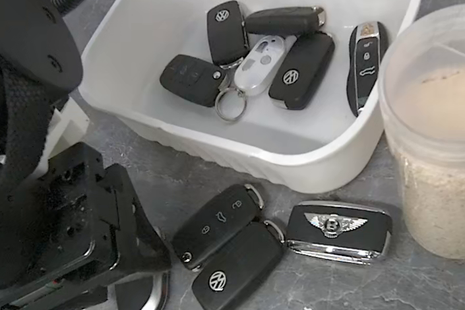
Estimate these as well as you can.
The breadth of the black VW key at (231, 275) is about 3 cm.
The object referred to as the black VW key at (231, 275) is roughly 7 cm long.
